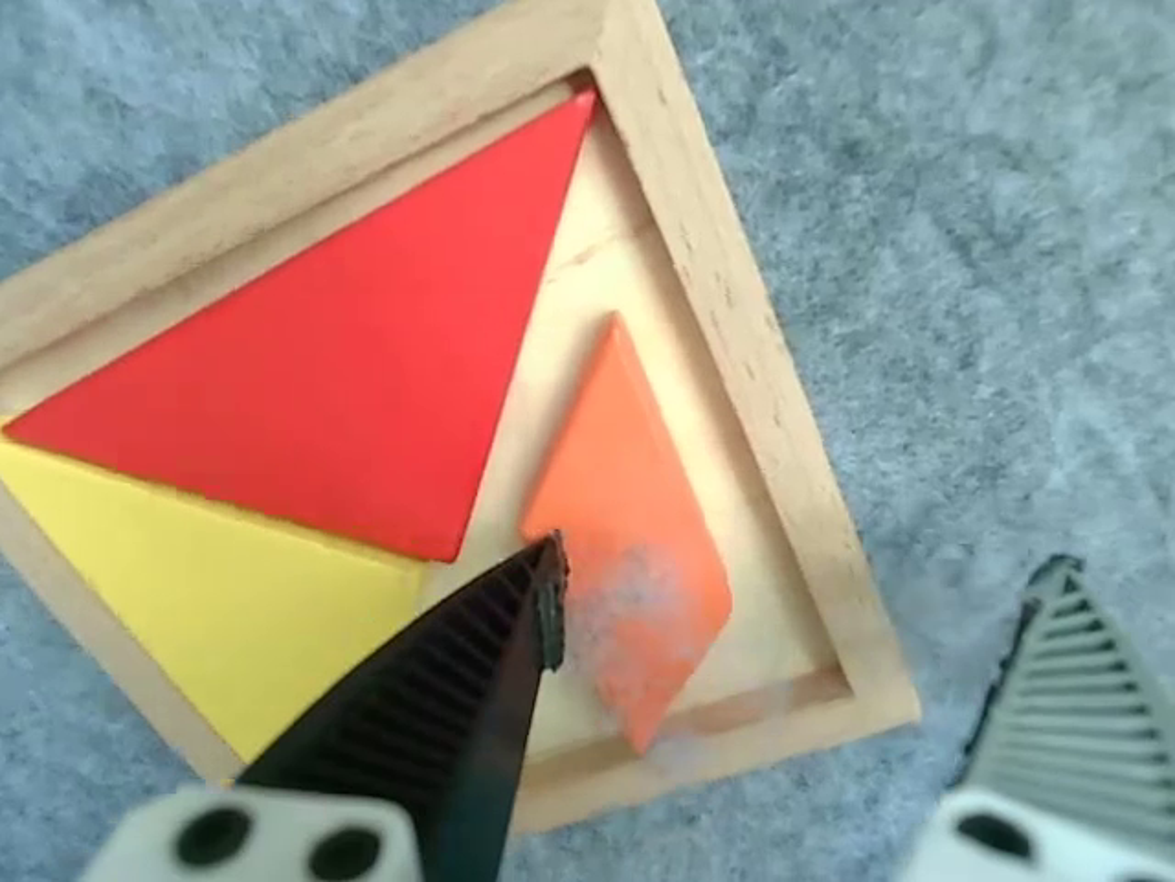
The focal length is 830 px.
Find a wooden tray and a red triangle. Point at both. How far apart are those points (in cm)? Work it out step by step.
Wooden tray: pixel (805, 671), depth: about 13.8 cm
Red triangle: pixel (327, 399), depth: about 11.3 cm
Difference across the image: about 8.4 cm
Depth difference = 13.8 - 11.3 = 2.5 cm
Straight-line distance = sqrt(difference across the image^2 + depth difference^2) = sqrt(8.4^2 + 2.5^2) = 8.8 cm
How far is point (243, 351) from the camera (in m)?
0.11
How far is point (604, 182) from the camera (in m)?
0.11
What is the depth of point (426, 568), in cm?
13.0
